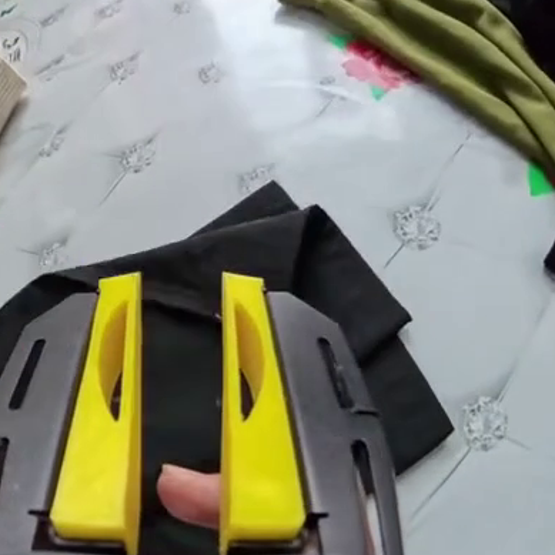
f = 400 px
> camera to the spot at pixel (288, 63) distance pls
327 millimetres
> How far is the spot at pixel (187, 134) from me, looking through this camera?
312 millimetres
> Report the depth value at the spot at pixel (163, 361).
248 millimetres
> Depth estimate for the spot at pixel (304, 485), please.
67 millimetres
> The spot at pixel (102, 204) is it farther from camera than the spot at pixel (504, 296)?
yes
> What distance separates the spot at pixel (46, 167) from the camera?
325 millimetres
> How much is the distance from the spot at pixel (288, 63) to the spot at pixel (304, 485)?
342 millimetres
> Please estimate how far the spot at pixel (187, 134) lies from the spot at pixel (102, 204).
92 millimetres
